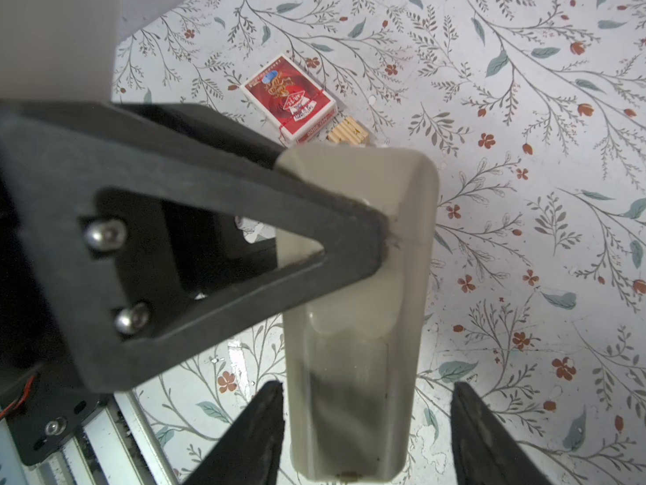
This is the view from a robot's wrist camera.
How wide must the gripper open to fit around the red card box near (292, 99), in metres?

0.058 m

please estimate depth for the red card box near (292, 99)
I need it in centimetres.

Close to 30.1 cm.

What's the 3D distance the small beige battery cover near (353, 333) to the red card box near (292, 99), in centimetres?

Straight line: 26.7 cm.

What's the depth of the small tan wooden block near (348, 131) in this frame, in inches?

The camera is 11.5 in from the small tan wooden block near (348, 131).

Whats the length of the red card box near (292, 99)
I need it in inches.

around 3.6 in

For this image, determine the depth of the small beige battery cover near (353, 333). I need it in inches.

Close to 3.7 in.

